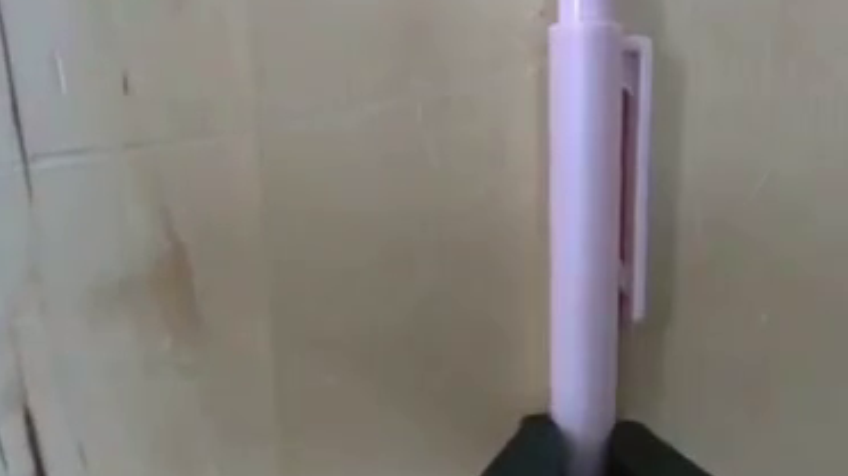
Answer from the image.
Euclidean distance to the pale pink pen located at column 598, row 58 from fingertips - 5.6 cm.
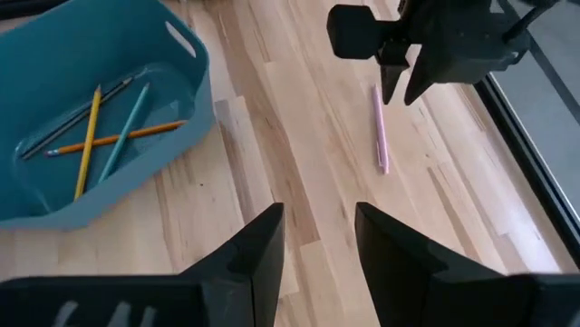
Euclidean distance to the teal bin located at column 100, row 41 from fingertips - 39.0 cm.
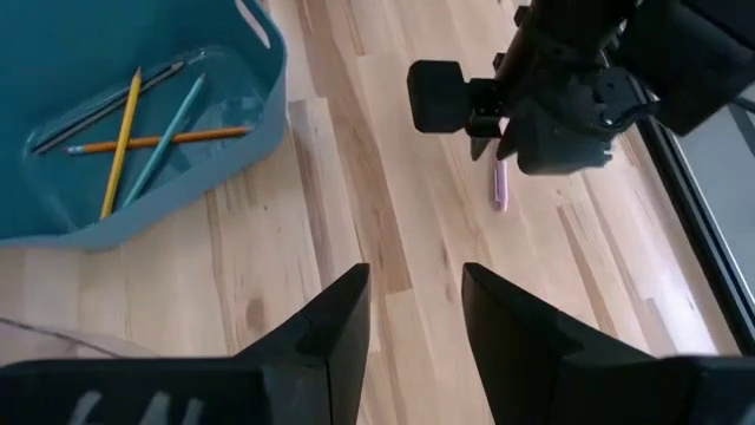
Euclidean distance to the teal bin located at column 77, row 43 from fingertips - 42.1 cm.
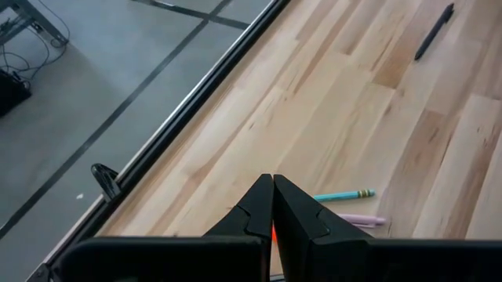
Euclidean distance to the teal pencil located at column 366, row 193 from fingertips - 25.4 cm.
